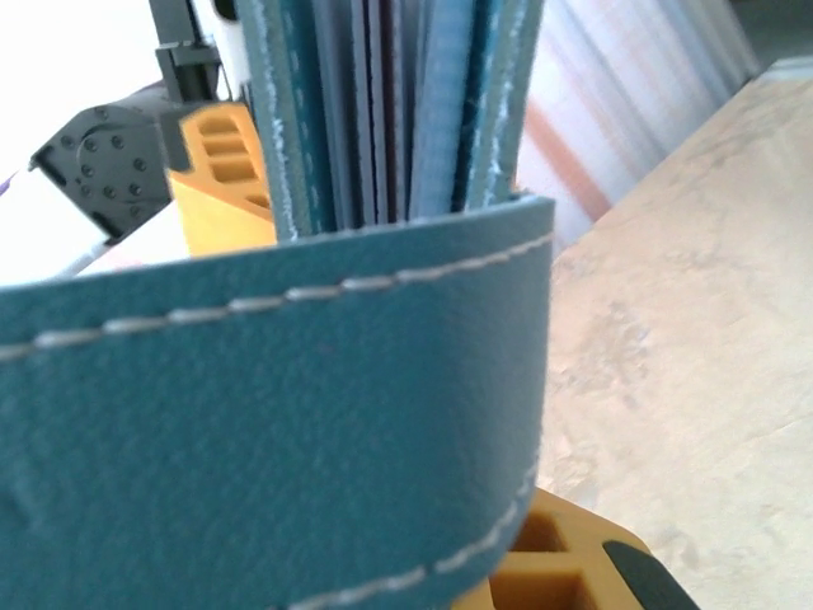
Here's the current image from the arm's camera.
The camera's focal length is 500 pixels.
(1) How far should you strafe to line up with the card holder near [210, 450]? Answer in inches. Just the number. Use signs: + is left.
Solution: 0.7
